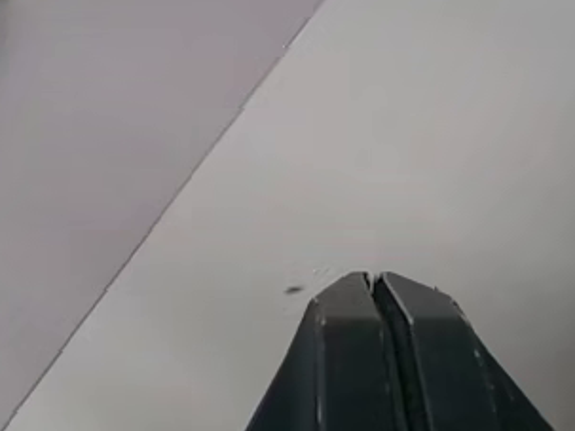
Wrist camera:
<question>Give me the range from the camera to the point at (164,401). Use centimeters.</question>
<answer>It's roughly 17.2 centimeters from the lens.</answer>
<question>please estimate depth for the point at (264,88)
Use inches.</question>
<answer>Depth: 8.7 inches.</answer>
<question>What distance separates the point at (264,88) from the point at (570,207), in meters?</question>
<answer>My estimate is 0.099 meters.</answer>
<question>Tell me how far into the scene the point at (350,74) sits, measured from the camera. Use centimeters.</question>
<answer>Estimated at 20.9 centimeters.</answer>
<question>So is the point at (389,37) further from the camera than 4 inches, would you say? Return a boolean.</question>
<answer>true</answer>
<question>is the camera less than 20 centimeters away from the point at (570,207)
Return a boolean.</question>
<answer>true</answer>
